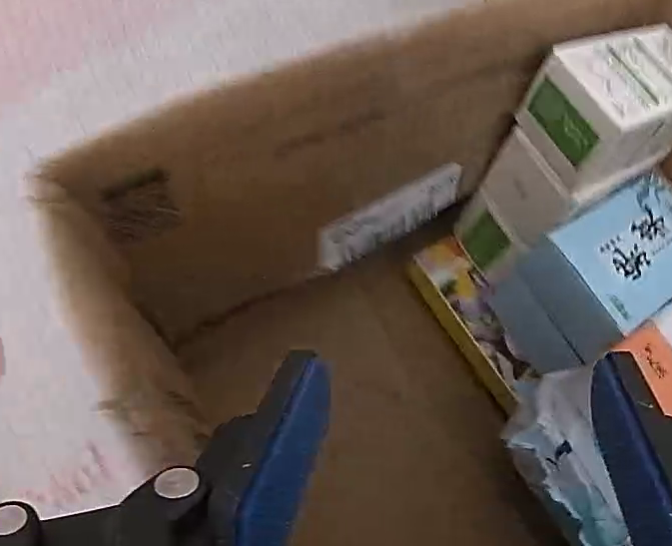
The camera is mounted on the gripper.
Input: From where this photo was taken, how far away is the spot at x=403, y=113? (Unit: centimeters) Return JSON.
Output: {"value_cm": 23.2}
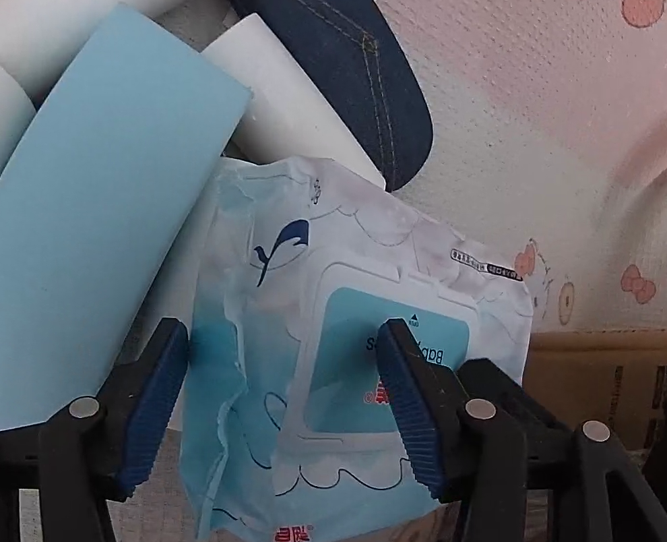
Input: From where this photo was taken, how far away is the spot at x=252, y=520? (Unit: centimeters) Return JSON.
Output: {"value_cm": 10.6}
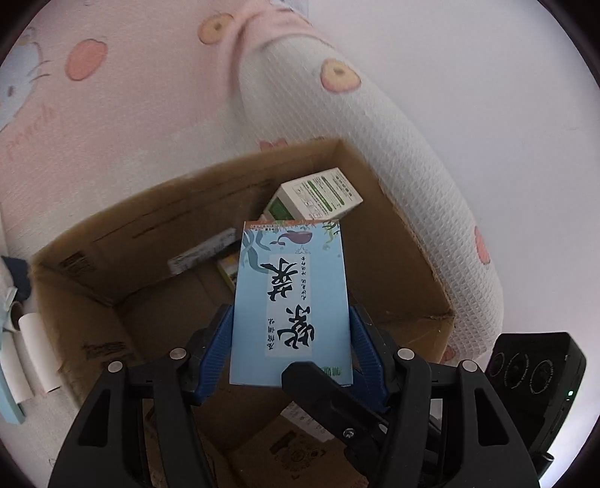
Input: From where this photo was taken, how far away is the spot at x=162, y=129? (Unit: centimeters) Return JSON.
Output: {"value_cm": 26.8}
